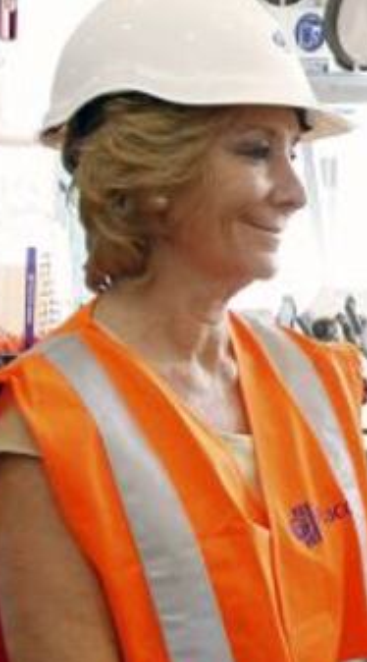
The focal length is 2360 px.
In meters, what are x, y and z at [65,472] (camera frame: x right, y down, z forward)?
(-0.10, 0.12, 2.05)

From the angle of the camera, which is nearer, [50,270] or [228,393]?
[228,393]

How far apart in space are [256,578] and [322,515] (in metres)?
0.15

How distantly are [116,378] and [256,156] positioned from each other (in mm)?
249

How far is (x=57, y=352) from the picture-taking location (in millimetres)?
2170

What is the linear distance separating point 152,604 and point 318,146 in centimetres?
741

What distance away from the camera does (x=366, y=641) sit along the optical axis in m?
2.25

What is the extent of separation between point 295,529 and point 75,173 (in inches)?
15.6

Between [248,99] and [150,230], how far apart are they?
157 mm

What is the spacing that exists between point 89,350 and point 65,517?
19cm

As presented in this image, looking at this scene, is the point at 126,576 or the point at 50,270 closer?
the point at 126,576

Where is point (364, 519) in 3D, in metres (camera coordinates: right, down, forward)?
(0.17, 0.18, 2.29)

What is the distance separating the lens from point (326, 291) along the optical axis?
9113 millimetres

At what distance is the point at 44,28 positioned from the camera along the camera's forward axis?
13.7 feet

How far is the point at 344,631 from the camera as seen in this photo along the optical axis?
224cm

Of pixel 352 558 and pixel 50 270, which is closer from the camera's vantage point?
pixel 352 558

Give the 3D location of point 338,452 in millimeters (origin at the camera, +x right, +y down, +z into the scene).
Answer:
(150, 118, 2289)

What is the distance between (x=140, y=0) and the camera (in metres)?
2.24

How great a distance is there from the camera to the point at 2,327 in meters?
4.25

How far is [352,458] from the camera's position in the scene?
2310mm

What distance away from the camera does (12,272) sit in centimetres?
426
